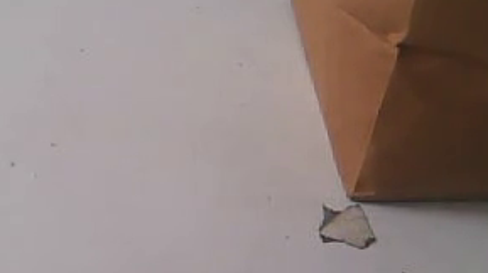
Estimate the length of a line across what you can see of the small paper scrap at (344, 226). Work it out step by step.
Physical size ≈ 1.9 cm
Endpoints: (319, 226), (370, 226)
Size in pixels = 370 − 319 = 51 px
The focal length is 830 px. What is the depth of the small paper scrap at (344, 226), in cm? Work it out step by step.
Distance from the camera = focal length × physical size / size in pixels = 830 × 1.9 / 51 = 30.9 cm
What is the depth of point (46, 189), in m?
0.324
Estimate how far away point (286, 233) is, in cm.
31.0
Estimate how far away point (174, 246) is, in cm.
30.4
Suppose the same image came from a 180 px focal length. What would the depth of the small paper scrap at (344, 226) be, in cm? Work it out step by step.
Distance from the camera = focal length × physical size / size in pixels = 180 × 1.9 / 51 = 6.7 cm
